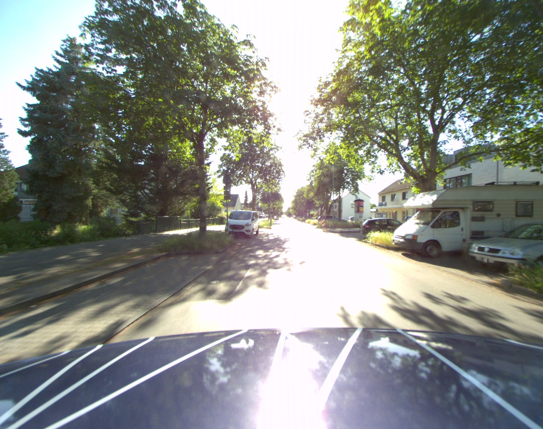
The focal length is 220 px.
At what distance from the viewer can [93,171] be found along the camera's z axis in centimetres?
1626

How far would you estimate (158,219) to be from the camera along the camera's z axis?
16899 millimetres

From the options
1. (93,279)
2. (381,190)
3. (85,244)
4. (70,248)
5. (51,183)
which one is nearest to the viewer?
(93,279)

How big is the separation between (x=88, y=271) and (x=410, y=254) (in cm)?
1154

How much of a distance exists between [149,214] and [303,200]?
5815cm

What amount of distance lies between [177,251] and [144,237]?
7.05 metres

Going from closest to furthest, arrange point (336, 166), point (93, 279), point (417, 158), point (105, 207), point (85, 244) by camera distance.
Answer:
point (93, 279) < point (85, 244) < point (417, 158) < point (105, 207) < point (336, 166)

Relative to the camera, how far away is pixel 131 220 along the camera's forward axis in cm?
1853

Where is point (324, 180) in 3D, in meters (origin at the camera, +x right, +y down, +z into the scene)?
(7.23, -4.54, 29.24)

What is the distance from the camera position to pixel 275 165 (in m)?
23.8

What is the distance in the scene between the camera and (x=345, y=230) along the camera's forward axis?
2404cm

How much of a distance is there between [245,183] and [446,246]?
82.2 feet

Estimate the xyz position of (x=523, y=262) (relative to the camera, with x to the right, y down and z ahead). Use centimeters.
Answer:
(626, 119, 506)

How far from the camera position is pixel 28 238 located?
896 centimetres

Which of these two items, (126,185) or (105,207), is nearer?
(126,185)

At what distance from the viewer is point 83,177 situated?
60.3 feet

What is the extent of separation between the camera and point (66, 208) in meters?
17.6

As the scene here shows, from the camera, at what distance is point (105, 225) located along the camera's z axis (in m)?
13.5

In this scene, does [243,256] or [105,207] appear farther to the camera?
[105,207]

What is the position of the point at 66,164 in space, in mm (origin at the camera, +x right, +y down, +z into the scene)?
(-15115, -3719, 17650)

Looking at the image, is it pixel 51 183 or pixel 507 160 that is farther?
pixel 51 183

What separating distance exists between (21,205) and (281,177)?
27.3 metres

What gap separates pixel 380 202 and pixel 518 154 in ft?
110
